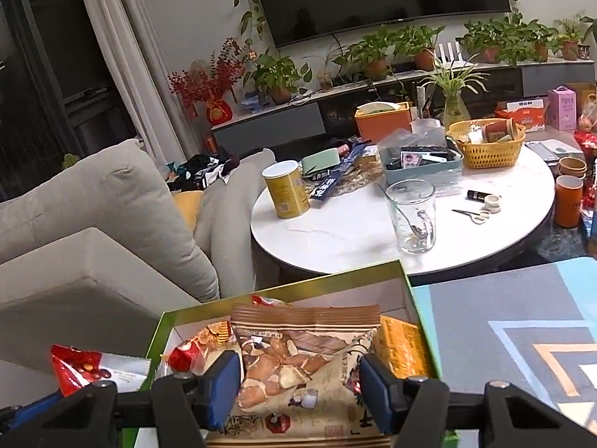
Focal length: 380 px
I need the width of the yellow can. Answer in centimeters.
8 cm
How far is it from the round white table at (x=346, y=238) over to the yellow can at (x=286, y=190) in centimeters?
19 cm
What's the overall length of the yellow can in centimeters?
13 cm
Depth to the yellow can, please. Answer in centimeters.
83 cm
